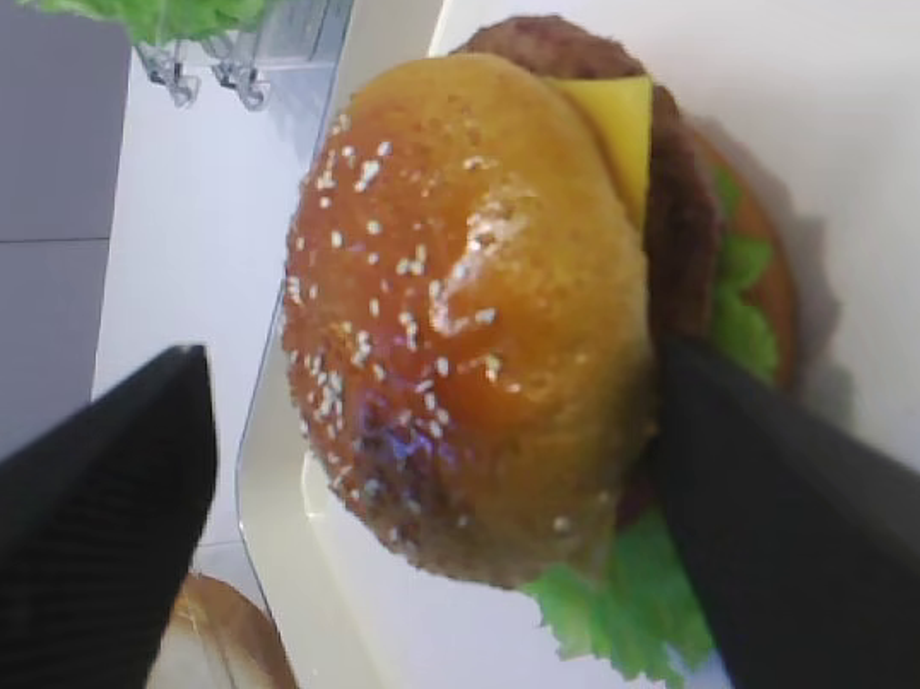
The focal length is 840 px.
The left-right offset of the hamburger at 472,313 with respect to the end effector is 6 mm right.
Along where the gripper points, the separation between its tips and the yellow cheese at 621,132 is 20 mm.
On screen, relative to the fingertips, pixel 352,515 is lower.
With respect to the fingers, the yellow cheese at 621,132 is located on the right.
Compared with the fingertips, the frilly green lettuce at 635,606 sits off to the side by 41 mm right.
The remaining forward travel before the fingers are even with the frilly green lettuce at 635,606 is 25 mm.
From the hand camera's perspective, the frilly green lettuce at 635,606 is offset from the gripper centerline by 57 mm down.
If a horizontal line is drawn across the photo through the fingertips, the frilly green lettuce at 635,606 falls below it.
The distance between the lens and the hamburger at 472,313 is 112 mm.
